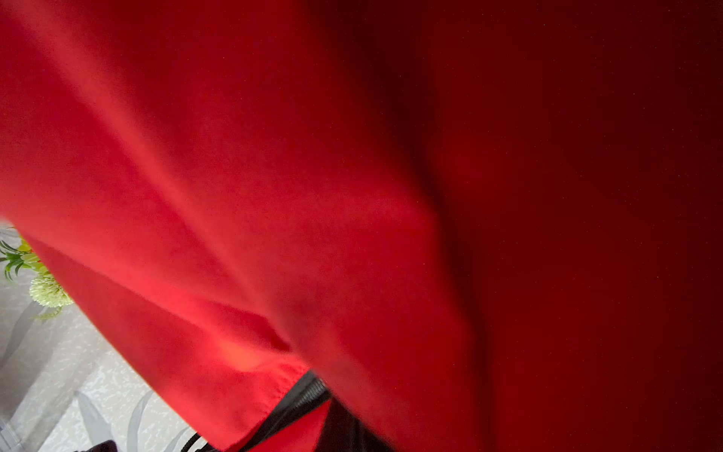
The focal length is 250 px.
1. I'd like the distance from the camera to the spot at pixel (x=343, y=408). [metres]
About 0.071 m.
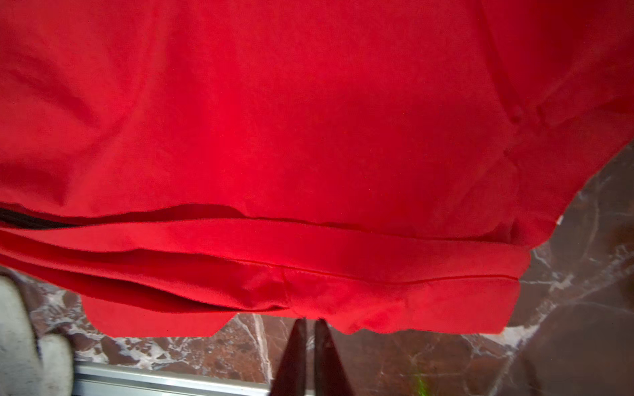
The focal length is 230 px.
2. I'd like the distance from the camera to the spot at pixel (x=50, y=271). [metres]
About 0.124 m.
